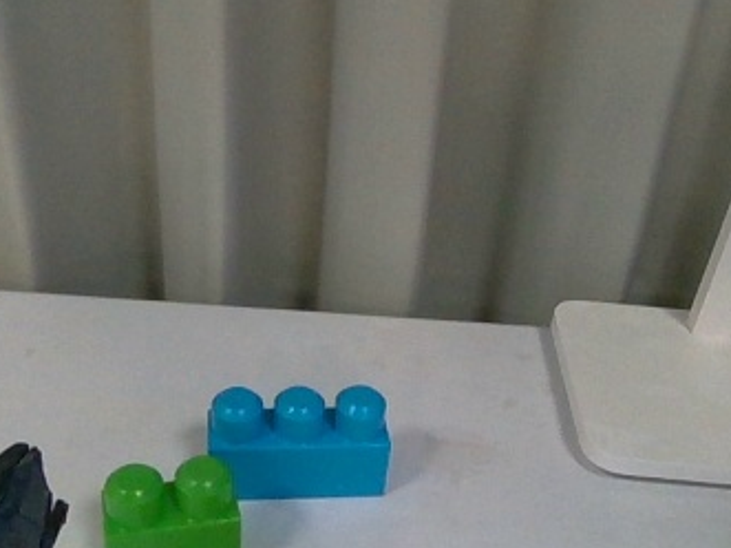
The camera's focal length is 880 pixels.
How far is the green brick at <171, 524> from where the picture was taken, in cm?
About 40.6 centimetres from the camera.
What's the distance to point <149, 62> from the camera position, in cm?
Somewhere near 62.4 centimetres.
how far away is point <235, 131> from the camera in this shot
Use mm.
It's roughly 623 millimetres from the lens.
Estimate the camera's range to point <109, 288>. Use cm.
Close to 72.8 centimetres.
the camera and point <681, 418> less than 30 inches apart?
yep
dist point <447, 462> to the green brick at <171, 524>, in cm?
Somewhere around 18.3 centimetres.
